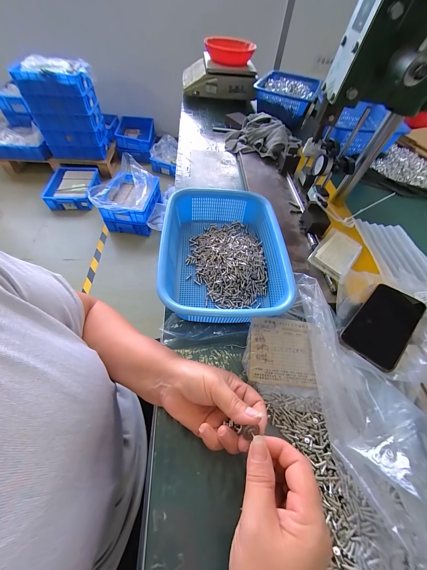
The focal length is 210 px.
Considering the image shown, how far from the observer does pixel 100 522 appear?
0.209 metres

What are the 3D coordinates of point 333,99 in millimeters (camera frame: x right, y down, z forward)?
(197, -305, 350)

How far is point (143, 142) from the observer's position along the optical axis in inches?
77.80

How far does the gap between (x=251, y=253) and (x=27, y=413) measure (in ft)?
1.187

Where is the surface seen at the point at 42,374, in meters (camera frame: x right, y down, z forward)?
(-0.145, 0.076, 0.179)

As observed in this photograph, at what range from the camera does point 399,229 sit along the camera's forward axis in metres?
0.528

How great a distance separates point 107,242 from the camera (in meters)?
1.488

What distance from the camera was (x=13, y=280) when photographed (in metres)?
0.202

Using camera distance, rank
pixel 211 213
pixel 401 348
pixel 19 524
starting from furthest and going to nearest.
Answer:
pixel 211 213 > pixel 401 348 > pixel 19 524

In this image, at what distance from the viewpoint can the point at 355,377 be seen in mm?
305

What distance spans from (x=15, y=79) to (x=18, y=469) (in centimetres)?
257.9

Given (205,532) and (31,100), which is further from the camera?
(31,100)

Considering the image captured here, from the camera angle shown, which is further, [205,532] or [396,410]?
[396,410]

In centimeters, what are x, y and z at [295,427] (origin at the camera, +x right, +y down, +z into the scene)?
(10.6, 18.4, 27.4)

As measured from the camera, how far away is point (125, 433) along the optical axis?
13.60 inches

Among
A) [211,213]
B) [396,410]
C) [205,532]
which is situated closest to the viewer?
[205,532]

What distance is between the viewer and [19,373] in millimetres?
164

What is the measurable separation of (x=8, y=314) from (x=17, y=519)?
14.4cm

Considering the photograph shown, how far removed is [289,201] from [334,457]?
498 mm

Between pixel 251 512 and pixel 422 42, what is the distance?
536 mm

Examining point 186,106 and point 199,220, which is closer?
point 199,220

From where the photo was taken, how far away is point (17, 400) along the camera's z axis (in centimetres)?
15.6

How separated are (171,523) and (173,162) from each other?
84.54 inches
